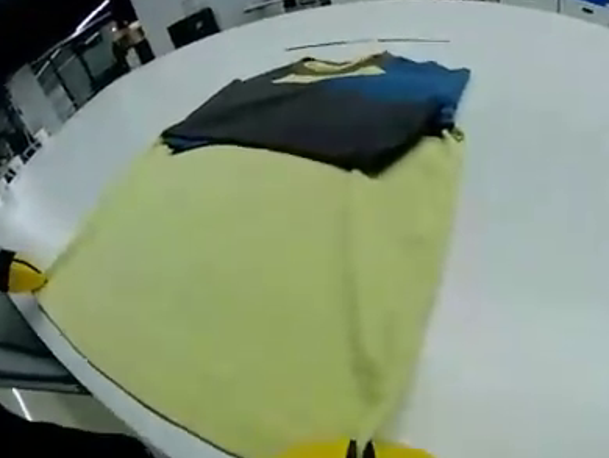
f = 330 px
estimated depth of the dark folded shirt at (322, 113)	29.4 centimetres
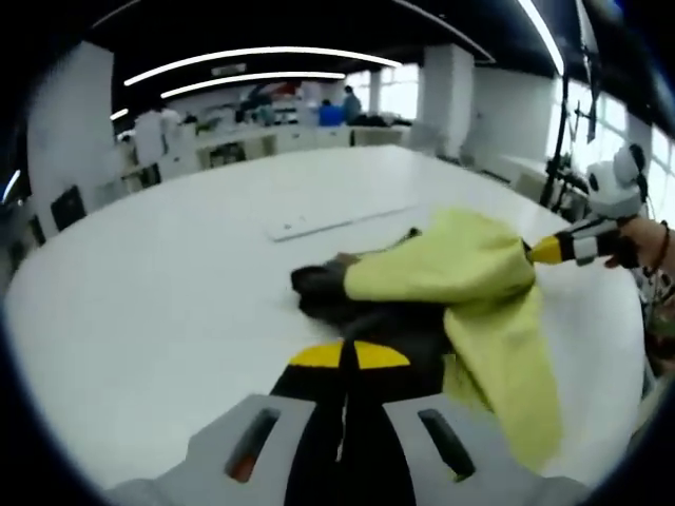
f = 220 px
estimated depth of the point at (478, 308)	15.1 centimetres
